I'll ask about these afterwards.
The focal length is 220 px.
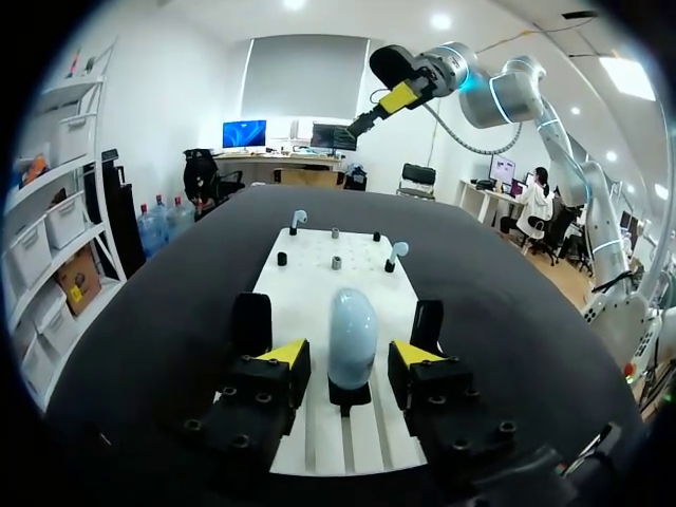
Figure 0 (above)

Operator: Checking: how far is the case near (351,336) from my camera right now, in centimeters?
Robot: 9.5 cm.
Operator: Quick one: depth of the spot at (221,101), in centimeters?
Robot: 203.7 cm.
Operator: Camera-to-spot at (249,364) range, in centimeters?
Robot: 7.3 cm.
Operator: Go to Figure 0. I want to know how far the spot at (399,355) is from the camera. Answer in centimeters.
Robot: 9.6 cm.
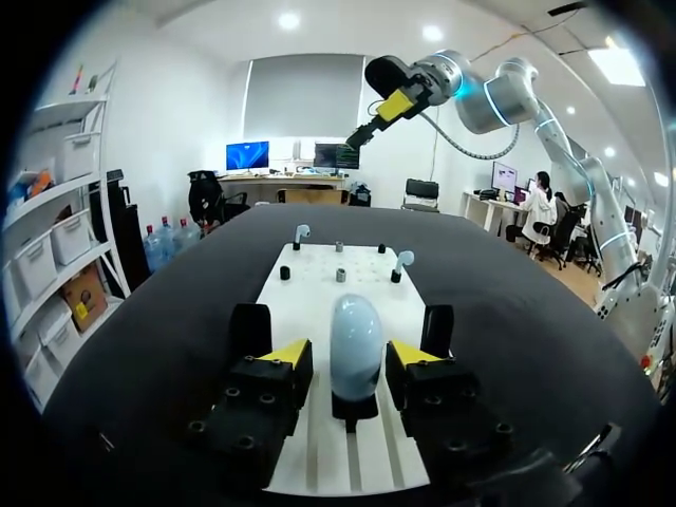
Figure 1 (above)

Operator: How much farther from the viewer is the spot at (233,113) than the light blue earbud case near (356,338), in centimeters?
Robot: 218.1 cm.
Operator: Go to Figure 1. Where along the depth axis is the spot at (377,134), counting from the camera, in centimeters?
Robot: 244.1 cm.
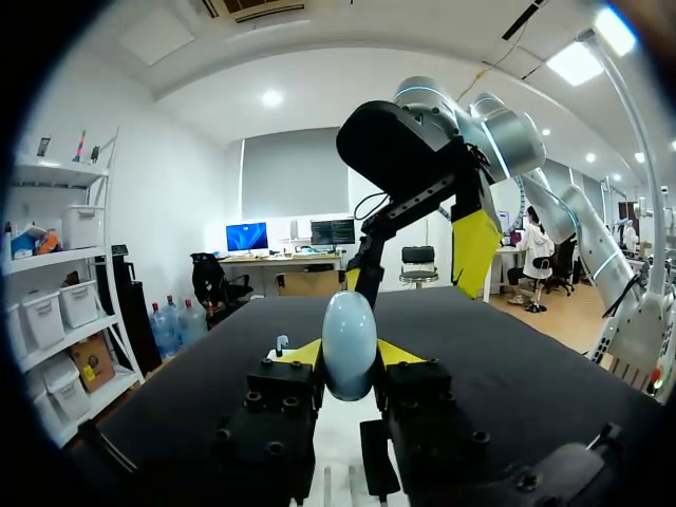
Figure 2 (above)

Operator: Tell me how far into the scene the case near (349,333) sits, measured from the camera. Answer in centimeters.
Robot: 9.5 cm.
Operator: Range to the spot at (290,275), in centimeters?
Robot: 148.2 cm.
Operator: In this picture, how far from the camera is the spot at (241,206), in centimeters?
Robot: 282.8 cm.
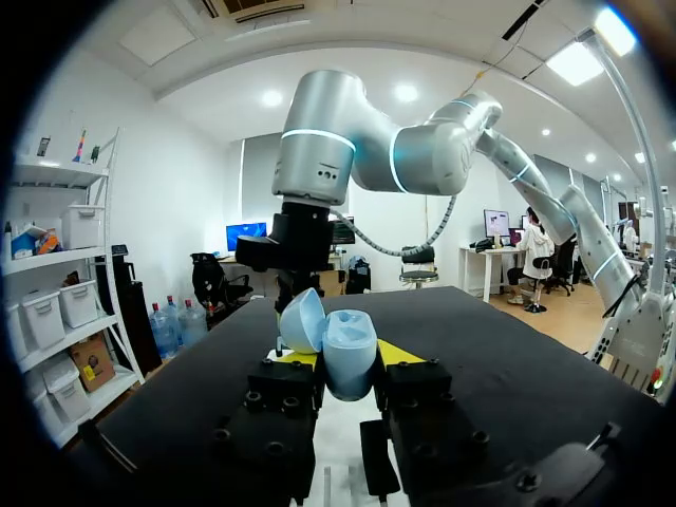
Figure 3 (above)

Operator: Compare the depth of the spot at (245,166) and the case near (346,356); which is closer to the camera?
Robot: The case near (346,356).
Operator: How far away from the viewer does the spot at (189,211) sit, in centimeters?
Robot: 207.6 cm.
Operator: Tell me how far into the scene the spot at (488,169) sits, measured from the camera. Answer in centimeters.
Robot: 259.2 cm.
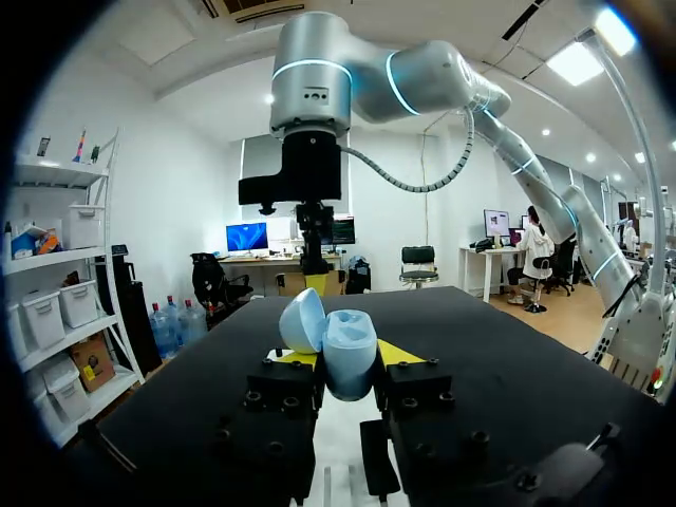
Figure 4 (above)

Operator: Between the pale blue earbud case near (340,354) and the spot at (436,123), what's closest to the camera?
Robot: The pale blue earbud case near (340,354).
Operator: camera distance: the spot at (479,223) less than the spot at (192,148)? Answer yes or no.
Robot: No.
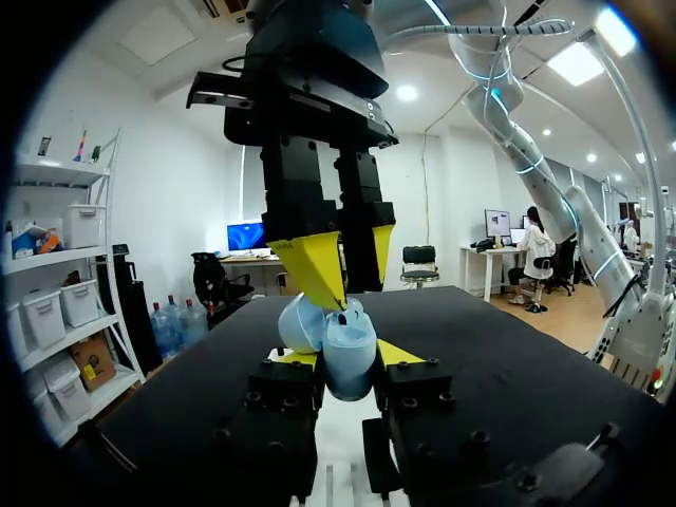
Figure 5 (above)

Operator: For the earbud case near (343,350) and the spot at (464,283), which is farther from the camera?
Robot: The spot at (464,283).
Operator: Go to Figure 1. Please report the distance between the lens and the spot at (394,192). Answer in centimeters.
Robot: 271.0 cm.
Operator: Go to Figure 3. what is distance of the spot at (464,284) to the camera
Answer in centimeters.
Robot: 261.5 cm.
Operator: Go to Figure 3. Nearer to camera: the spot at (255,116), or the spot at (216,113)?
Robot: The spot at (216,113).
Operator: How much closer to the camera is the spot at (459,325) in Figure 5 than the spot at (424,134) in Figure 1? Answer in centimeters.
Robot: 202.5 cm.
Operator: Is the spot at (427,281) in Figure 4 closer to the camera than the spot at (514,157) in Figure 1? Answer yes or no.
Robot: Yes.
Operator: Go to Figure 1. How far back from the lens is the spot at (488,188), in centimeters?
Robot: 249.2 cm.
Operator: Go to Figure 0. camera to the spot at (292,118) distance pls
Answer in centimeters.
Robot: 230.8 cm.
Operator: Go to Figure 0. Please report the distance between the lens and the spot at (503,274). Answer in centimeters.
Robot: 29.8 cm.
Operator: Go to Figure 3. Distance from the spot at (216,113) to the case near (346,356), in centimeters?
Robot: 289.7 cm.
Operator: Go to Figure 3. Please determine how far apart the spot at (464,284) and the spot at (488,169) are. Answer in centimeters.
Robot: 172.1 cm.
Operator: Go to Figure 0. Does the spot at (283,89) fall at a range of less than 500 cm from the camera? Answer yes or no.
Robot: Yes.
